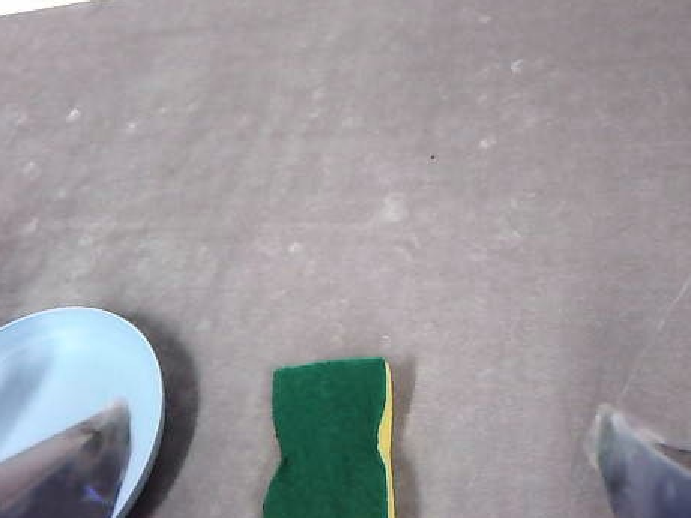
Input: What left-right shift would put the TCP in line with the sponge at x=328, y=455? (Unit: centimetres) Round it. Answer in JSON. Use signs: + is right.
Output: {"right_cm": -2}
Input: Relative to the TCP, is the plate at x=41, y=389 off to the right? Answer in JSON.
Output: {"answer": false}
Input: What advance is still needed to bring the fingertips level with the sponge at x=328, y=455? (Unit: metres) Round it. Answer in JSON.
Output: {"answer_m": 0.19}
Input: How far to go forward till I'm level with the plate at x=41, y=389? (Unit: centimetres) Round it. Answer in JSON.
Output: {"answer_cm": 30}
